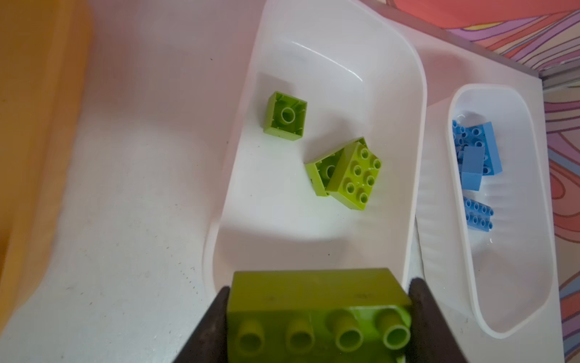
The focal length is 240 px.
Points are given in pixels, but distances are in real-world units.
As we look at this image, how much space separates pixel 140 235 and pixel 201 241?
0.147 ft

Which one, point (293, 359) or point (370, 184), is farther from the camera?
point (370, 184)

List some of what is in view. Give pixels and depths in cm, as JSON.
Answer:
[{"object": "green brick", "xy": [312, 311], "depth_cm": 7.9}]

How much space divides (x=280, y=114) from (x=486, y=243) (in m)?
0.351

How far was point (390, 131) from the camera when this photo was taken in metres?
0.243

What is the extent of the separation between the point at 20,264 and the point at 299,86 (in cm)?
22.0

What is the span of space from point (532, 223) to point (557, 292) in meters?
0.244

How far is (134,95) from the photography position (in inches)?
7.24

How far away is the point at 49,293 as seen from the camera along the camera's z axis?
16.4 cm

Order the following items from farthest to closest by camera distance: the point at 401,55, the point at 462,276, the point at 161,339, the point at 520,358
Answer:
the point at 520,358 → the point at 462,276 → the point at 401,55 → the point at 161,339

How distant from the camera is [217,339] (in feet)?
0.237

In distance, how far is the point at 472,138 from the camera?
32.8 cm

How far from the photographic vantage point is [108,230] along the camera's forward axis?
0.580 ft

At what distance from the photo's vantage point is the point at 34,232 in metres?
0.116

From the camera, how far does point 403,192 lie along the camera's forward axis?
21.9cm

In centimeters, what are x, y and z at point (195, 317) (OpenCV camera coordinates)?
(-7.6, 10.1, 20.0)

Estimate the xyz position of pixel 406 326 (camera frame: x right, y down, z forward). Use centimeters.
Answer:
(3.7, 4.2, 8.0)

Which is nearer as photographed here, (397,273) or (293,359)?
(293,359)
